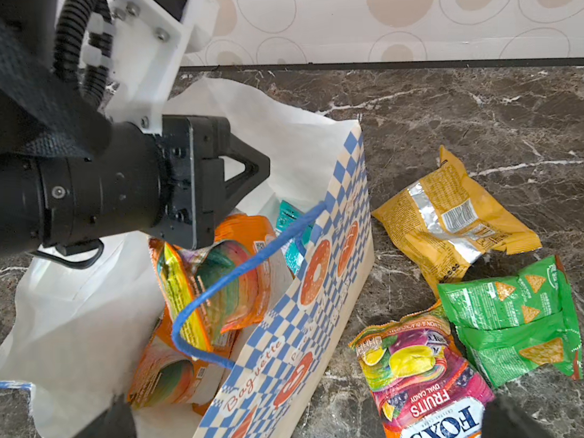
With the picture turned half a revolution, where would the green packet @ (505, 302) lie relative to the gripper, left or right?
left
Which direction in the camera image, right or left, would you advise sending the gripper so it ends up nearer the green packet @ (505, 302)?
right
